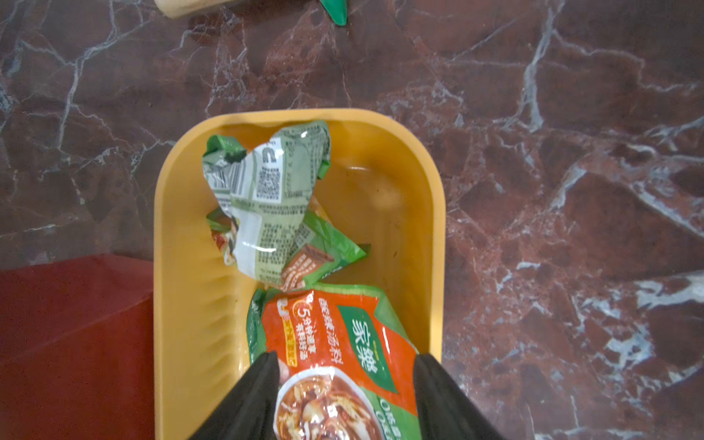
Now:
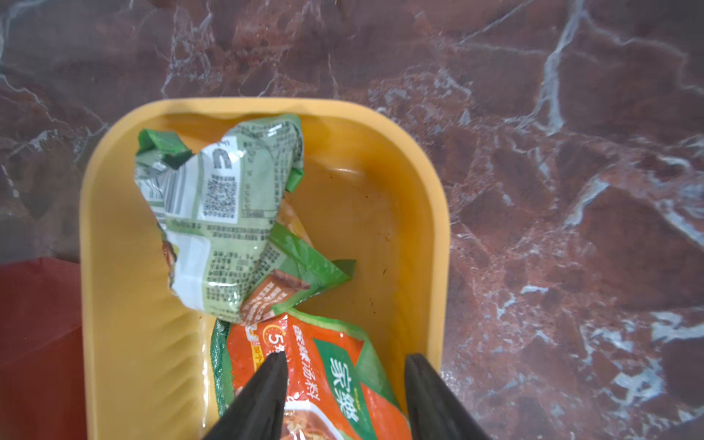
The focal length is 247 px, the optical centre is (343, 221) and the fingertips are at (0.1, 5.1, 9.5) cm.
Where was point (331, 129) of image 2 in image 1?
[350, 132]
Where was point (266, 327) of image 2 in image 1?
[295, 303]
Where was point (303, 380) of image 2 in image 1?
[327, 347]
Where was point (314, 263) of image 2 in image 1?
[337, 240]
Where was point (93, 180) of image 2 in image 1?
[166, 179]
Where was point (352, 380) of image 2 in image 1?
[371, 335]
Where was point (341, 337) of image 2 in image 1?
[361, 299]
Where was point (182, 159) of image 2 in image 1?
[239, 156]
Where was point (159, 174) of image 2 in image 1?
[223, 168]
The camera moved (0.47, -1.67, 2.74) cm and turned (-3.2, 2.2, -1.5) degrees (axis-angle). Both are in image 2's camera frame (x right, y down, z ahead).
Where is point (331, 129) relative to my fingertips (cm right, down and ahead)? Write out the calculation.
Match in image 1: (350, 132)
Lens distortion: small, but non-square pixels can throw off triangulation
Depth ~ 11.4 cm
Right of the camera ~ -0.6 cm
Down from the camera ~ -4.0 cm
Offset = (right, down, depth) - fingertips = (-0.6, -4.0, 11.4) - (0.1, 5.1, 9.5) = (-0.7, -9.1, 1.9) cm
Would closing now pinch that exact spot? no
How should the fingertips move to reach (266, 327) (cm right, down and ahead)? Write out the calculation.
Match in image 1: (295, 303)
Lens distortion: small
With the camera's turn undone = (295, 303) rotated by (3.2, -2.2, 1.5) degrees = (284, 287)
Disparity in y = 287 - 327 = -40 px
Pixels from centre = 287 - 221 = 66 px
Depth = (focal length * move down - pixels from centre * move ahead) / disparity = (247 * (-1.67) - 66 * 2.74) / (-40) = (-412.49 - 180.84) / (-40) = -593.33 / (-40) = 14.8 cm
Right of the camera ~ -4.7 cm
Down from the camera ~ 5.9 cm
Offset = (right, down, depth) - fingertips = (-4.7, 5.9, 14.8) - (0.1, 5.1, 9.5) = (-4.8, 0.8, 5.3) cm
Would closing now pinch that exact spot? no
